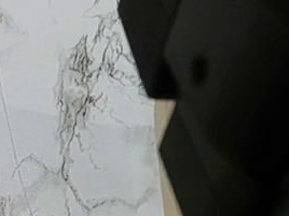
Q1. The spot at pixel (186, 145) and the spot at pixel (123, 125): which one is nearer to the camera?
A1. The spot at pixel (186, 145) is closer.

Q2. quick q: the spot at pixel (102, 41) farther from cam than the spot at pixel (238, 184)? True or false?
A2. true

Q3. Checking: how far is the spot at pixel (51, 128) from my camera right now?
A3. I'd say 29.7 centimetres.

Q4. What is the depth value of the spot at pixel (101, 81)?
A4. Looks like 32.0 centimetres.

Q5. The spot at pixel (51, 128) from the spot at pixel (101, 81), distance?
A5. It's about 6.0 centimetres.

Q6. please estimate depth for the spot at pixel (115, 155)
A6. That's 29.4 centimetres.

Q7. What's the 3D distance the spot at pixel (102, 41) to the spot at pixel (115, 155)?
A7. Looks like 11.0 centimetres.

